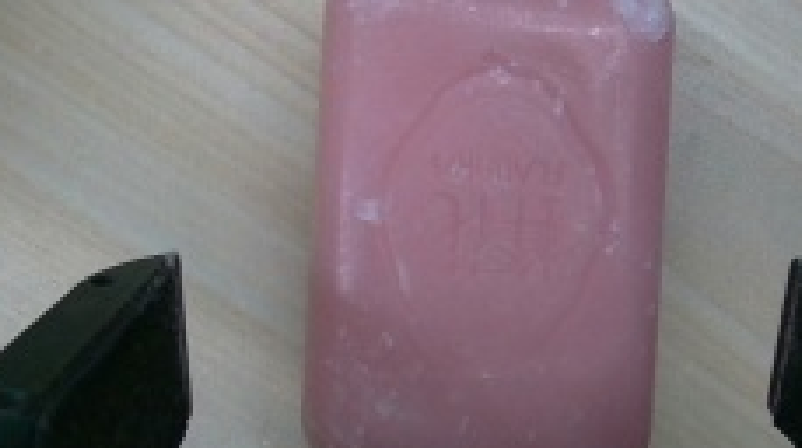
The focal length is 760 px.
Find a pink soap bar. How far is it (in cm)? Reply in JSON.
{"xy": [485, 211], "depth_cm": 11.4}
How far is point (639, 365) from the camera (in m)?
0.116
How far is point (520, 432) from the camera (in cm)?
11.5
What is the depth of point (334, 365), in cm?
11.5
